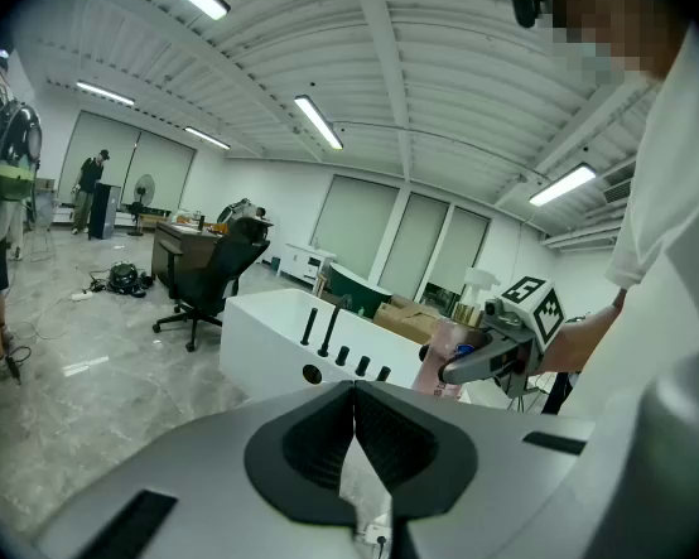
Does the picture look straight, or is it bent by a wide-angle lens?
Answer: Bent by a wide-angle lens
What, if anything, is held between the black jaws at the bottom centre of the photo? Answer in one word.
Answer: Nothing
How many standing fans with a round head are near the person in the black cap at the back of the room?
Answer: One
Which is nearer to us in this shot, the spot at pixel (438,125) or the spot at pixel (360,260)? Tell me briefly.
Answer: The spot at pixel (438,125), I think.
